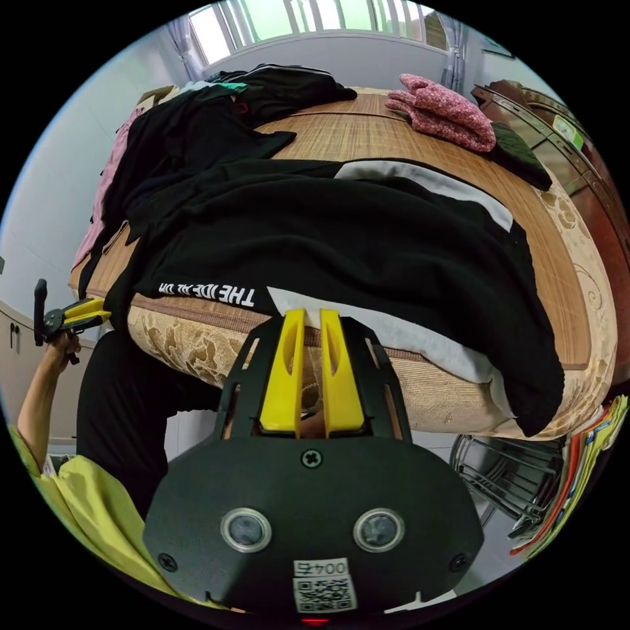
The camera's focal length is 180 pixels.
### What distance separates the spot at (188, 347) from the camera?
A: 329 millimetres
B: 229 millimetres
B: 229 millimetres

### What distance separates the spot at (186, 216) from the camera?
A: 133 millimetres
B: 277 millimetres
B: 277 millimetres

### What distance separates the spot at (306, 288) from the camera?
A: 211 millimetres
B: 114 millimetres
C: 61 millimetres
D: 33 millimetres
A: 211 millimetres

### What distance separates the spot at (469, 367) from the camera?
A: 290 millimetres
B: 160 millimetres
B: 160 millimetres

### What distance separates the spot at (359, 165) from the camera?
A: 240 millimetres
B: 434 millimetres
A: 240 millimetres

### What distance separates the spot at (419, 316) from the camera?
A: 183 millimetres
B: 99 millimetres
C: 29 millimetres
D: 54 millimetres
A: 183 millimetres

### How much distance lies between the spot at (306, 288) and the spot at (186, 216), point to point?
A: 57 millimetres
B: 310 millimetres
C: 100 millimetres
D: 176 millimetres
B: 310 millimetres

